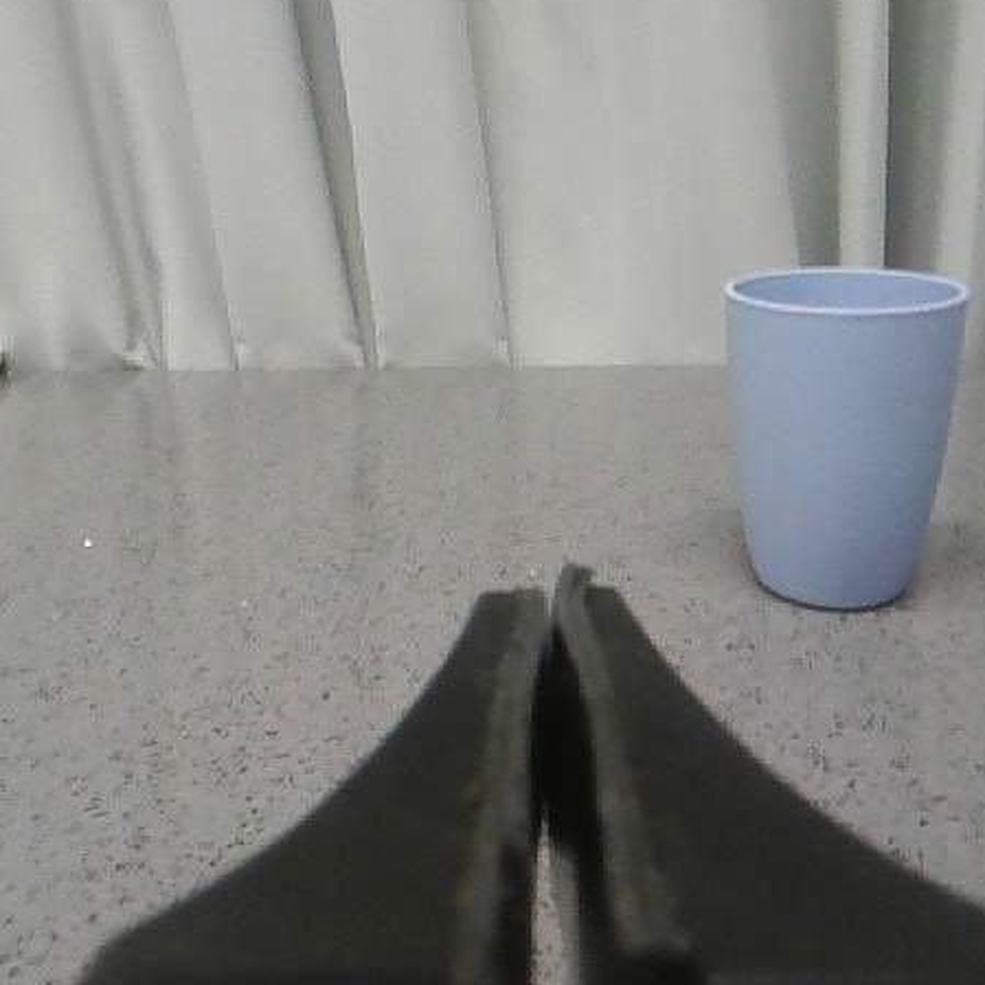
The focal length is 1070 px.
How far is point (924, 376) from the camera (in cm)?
33.6
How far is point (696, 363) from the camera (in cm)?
69.9
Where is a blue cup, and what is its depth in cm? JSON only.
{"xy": [843, 354], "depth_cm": 33.0}
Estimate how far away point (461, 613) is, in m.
0.375
